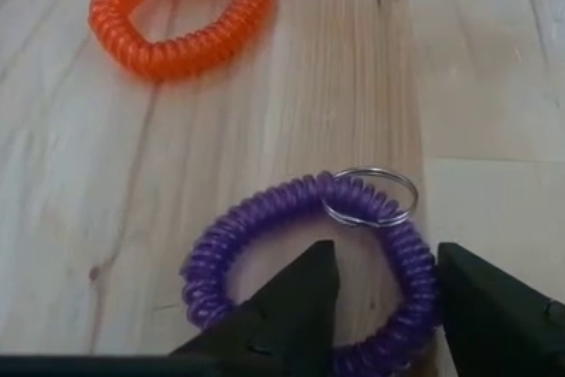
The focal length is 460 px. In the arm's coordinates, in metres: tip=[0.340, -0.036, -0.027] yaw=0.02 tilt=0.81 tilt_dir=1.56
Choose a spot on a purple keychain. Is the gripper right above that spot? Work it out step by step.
Purple keychain: pixel (417, 279)
Where the gripper would land: (388, 265)
Error right in the picture ≈ 0.004 m
Error up in the picture ≈ -0.007 m
Picture right, in the arm's axes = (cos(yaw), sin(yaw)) = (cos(0.02), sin(0.02)) = (1.000, 0.020)
Picture up, in the arm's axes = (-sin(yaw), cos(yaw)) = (-0.020, 1.000)
Move = error right · picture right + error up · picture up = 0.004 · (1.000, 0.020) + (-0.007) · (-0.020, 1.000) = (0.004, -0.007) m
Target = tip + move = (0.340, -0.036) + (0.004, -0.007) = (0.344, -0.043) m
Distance to move = √(0.004² + (-0.007)²) = 0.008 m
Lined up (within 0.02 m)? 0.008 < 0.02, so yes
